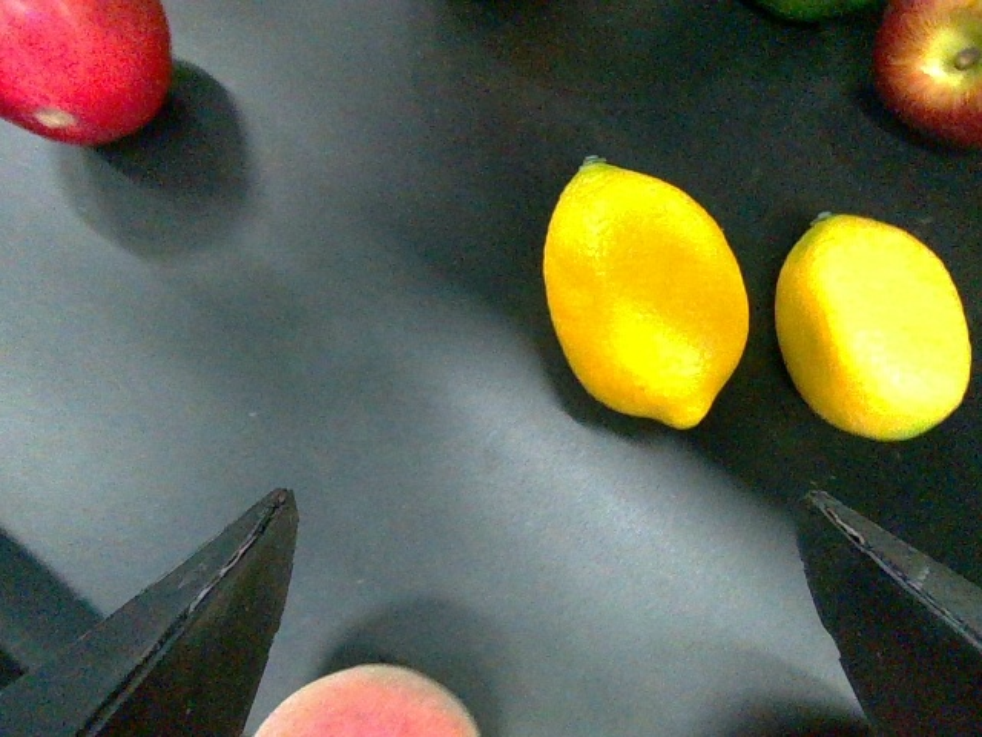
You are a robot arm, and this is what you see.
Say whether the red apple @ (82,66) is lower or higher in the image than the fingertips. higher
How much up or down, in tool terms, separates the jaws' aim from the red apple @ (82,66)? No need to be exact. 0.06 meters up
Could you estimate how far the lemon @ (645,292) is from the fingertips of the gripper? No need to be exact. 0.11 meters
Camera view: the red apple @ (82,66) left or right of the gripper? left
